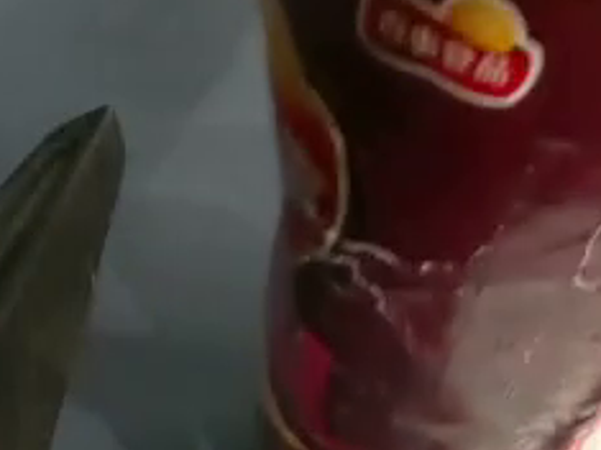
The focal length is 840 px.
The point at (451,118) appears at a camera distance of seven centimetres.
From the viewpoint of this photo, the point at (234,264) is twenty-seven centimetres away.
The camera sees the point at (190,152) at a depth of thirty centimetres.
distance from the point at (195,407) to the point at (208,249) is roughly five centimetres
The range from the camera to the point at (70,157) is eleven centimetres.
The point at (208,249) sits twenty-seven centimetres from the camera.
The camera is separated from the point at (195,407) by twenty-four centimetres.
The range from the camera to the point at (11,290) is nine centimetres.
